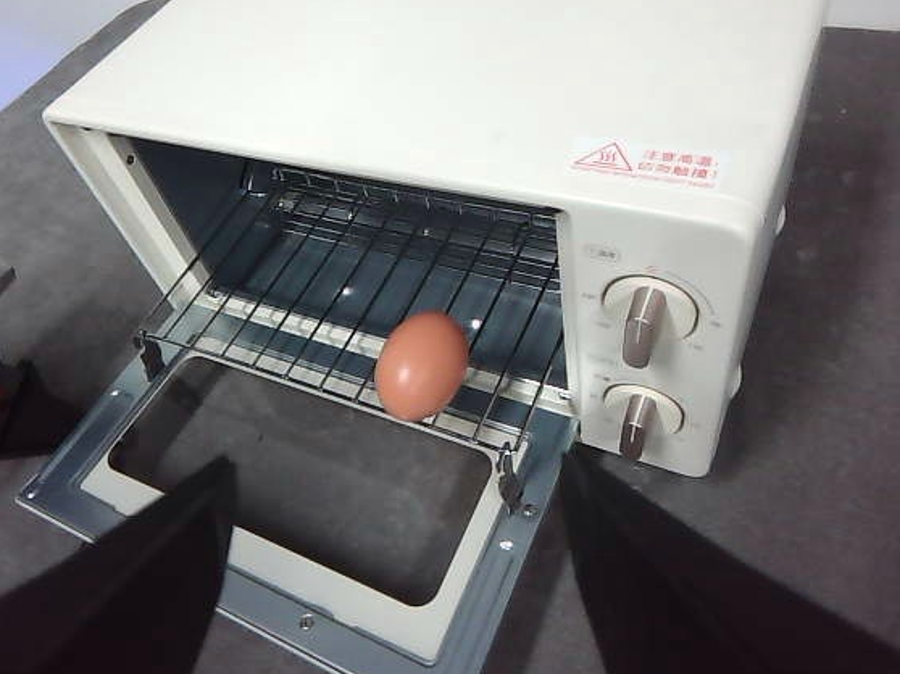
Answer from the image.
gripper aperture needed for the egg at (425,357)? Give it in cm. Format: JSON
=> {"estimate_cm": 4.5}
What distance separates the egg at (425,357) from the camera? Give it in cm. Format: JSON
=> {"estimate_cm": 36.7}
